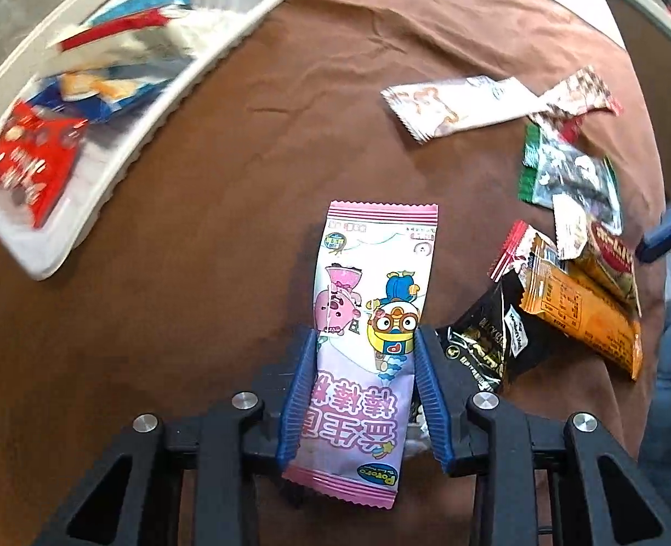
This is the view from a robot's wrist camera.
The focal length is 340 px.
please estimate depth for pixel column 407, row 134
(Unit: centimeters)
about 21.5 cm
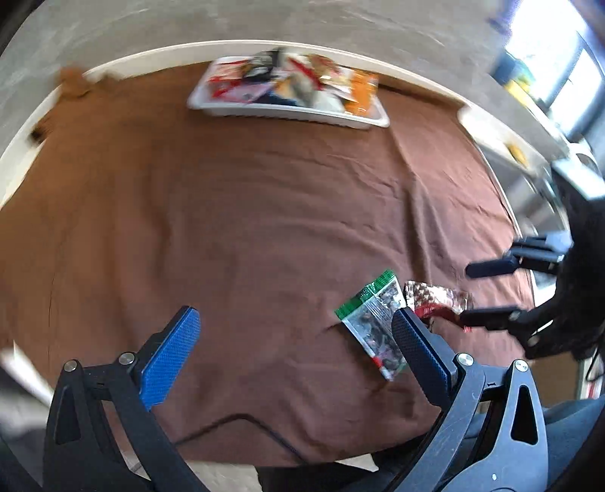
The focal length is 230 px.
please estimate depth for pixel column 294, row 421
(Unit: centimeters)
about 14.3 cm
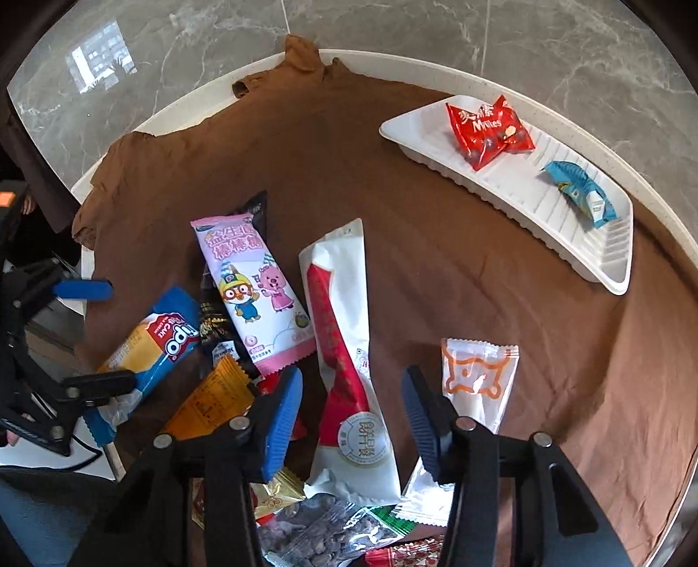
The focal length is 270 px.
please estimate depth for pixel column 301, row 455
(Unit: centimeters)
about 13.4 cm
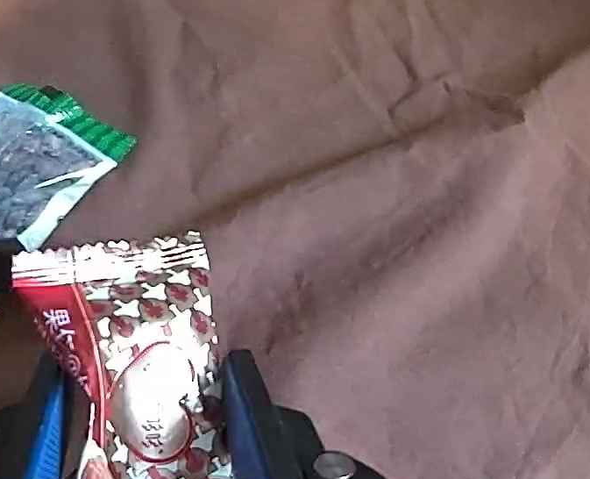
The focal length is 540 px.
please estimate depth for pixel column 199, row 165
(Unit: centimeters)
about 17.5 cm
